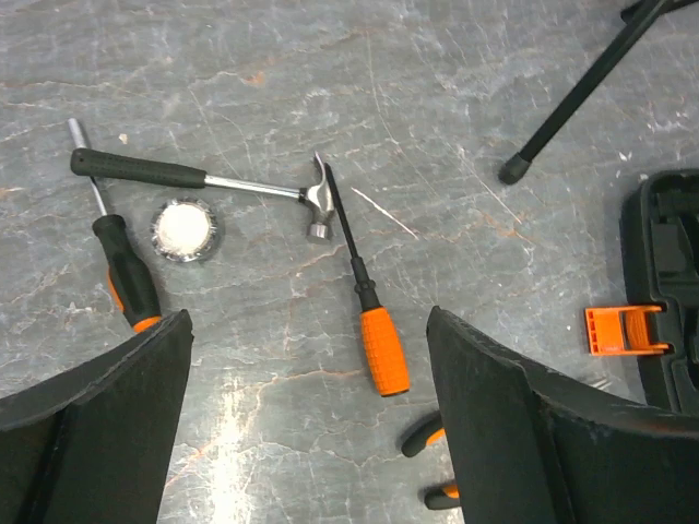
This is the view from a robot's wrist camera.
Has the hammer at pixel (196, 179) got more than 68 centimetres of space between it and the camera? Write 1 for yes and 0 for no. 0
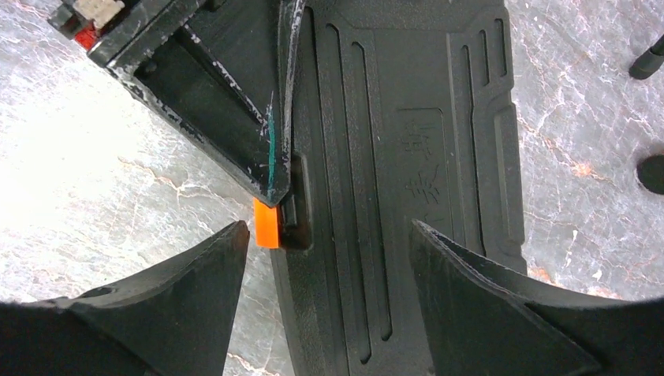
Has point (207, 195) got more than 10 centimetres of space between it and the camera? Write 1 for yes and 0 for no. 1
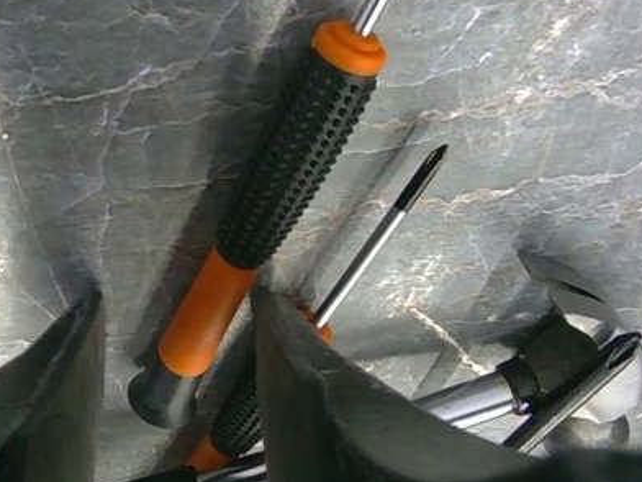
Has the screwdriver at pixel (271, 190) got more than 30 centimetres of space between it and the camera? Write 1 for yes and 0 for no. 0
